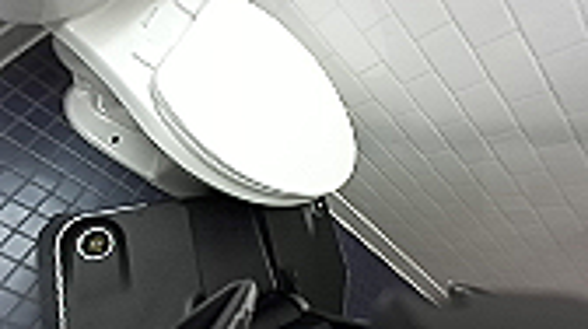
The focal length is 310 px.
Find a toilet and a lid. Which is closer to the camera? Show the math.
Toilet: pixel (204, 99), depth ≈ 51.6 cm
Lid: pixel (253, 110), depth ≈ 57.6 cm
Compare the depths: 51.6 < 57.6
Answer: toilet
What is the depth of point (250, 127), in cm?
56.2
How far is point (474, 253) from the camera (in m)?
1.18
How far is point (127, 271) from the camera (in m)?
0.56
